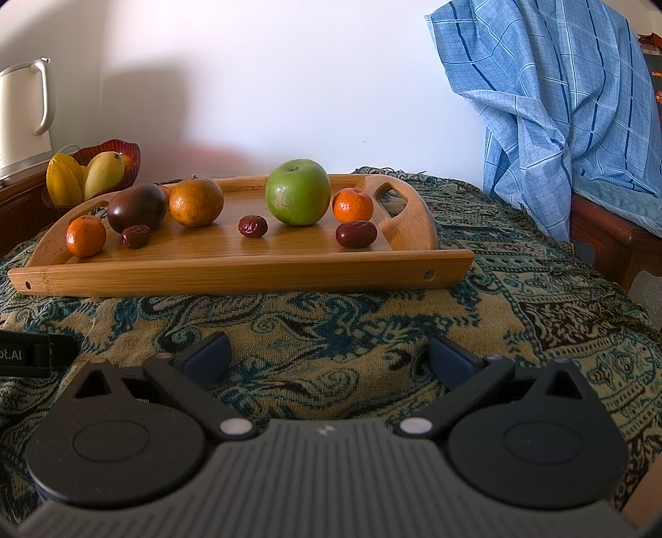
Does pixel [525, 82] sit beyond the 180 mm mark from the camera? Write 1 for yes and 0 for no. Answer: 1
From where the camera stands, is pixel [265, 40] or pixel [274, 219] closer? Answer: pixel [274, 219]
Which of pixel [340, 145] or pixel [150, 340] is the shorter distance from the camera? Answer: pixel [150, 340]
At what distance from the camera does pixel [128, 89] appear? A rough figure will do. Answer: about 552 mm
Kindly provide the distance between pixel [265, 40] and pixel [566, 299]. A rough figure will do. Answer: about 707 mm
